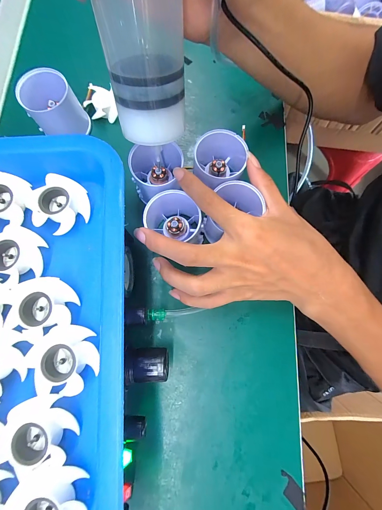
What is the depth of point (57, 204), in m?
0.170
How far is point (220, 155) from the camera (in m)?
0.217
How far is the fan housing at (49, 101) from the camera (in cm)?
24.9
